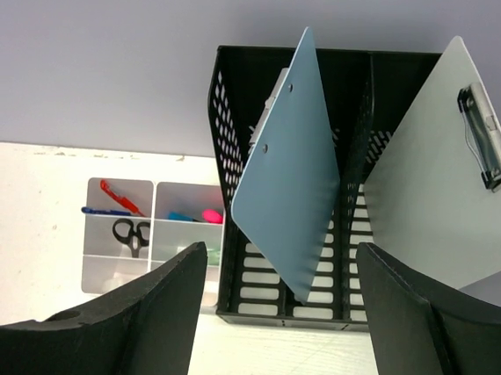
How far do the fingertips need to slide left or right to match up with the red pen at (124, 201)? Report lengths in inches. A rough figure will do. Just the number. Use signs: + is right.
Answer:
-9
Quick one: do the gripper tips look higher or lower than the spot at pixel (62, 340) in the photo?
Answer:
Higher
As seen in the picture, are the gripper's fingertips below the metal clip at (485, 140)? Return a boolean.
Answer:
True
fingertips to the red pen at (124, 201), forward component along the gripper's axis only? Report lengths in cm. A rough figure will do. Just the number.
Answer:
24
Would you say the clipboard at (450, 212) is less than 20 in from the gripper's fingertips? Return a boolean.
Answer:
True
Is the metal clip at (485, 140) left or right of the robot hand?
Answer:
right
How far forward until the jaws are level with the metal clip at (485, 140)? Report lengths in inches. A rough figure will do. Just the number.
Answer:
6
